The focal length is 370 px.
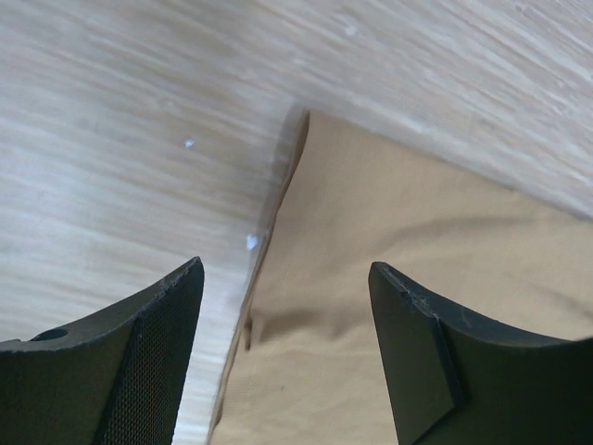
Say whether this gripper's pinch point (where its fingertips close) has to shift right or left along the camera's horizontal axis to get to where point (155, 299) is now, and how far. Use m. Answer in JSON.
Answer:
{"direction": "left", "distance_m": 0.036}

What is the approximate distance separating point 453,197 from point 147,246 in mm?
174

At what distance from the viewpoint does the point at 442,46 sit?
190mm

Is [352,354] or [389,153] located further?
[352,354]

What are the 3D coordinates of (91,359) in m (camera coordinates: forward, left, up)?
(0.065, 0.037, -0.024)

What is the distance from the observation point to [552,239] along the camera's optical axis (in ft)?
0.787

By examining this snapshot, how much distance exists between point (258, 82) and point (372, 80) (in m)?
0.059

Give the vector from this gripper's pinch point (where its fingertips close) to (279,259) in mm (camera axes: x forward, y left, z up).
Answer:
(52, 7, -1)

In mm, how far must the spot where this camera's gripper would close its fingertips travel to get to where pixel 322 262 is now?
61

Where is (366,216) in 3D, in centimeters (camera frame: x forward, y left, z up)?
(20.6, -3.9, 0.5)

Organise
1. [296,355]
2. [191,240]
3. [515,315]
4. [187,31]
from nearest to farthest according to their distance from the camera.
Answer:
[187,31]
[191,240]
[296,355]
[515,315]

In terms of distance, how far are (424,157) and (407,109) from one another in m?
0.029

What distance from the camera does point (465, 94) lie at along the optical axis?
0.655 ft

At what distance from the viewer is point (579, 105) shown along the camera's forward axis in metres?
0.217

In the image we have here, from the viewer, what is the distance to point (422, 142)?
201mm

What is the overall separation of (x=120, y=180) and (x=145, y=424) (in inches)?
4.72

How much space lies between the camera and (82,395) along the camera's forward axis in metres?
0.062

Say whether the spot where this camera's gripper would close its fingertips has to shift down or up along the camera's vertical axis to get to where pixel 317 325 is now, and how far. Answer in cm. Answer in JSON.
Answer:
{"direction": "down", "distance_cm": 4.2}

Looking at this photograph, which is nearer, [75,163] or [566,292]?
[75,163]

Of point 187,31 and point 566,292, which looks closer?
point 187,31

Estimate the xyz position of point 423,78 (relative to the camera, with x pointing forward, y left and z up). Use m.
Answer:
(0.192, -0.067, 0.078)

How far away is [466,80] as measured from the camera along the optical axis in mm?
198

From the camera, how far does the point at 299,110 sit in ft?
0.599

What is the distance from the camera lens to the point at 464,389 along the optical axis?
0.070 m

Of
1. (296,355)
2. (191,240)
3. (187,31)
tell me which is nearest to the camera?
(187,31)

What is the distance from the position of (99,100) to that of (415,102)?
156 mm

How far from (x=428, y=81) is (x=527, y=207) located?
10.6 cm
